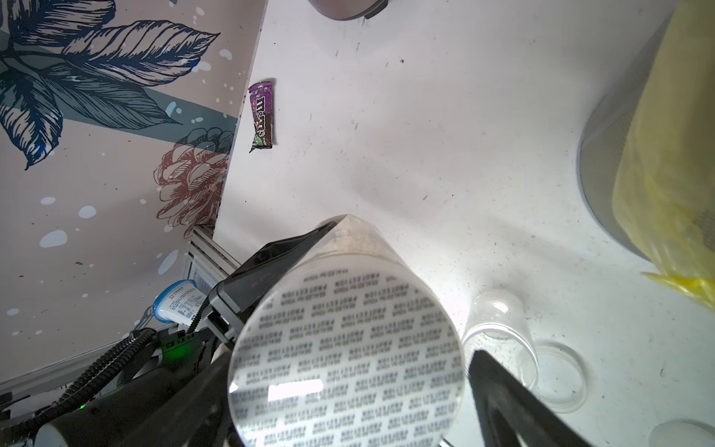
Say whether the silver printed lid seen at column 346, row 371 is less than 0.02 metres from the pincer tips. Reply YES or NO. YES
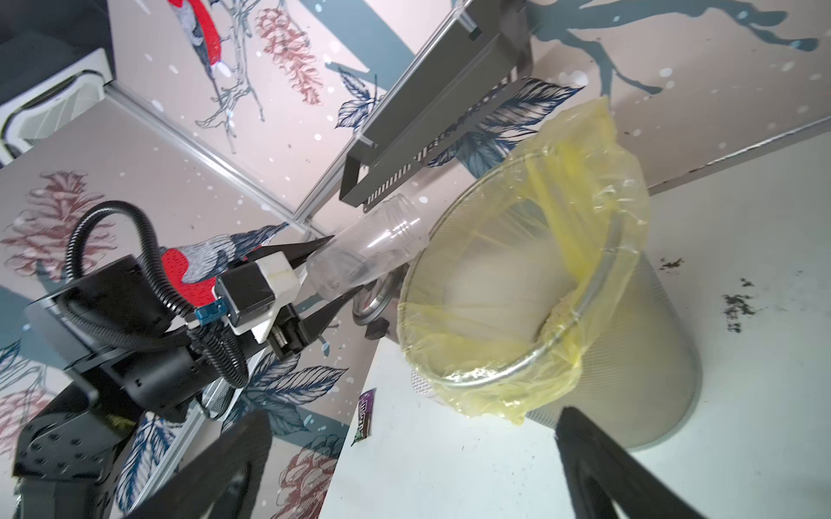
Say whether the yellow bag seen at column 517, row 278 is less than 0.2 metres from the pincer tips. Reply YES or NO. NO
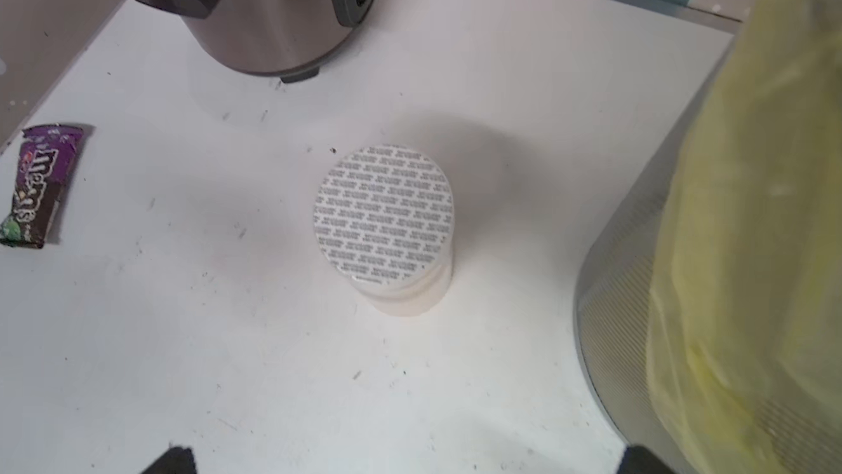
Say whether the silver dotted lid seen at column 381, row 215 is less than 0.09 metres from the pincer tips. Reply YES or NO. NO
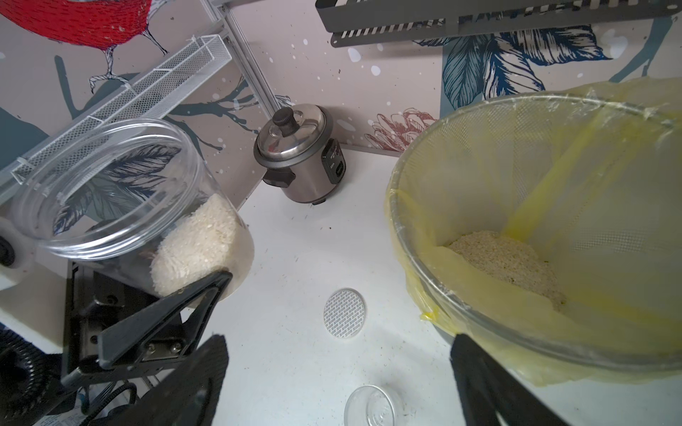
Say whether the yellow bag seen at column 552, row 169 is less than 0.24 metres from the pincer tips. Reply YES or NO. NO
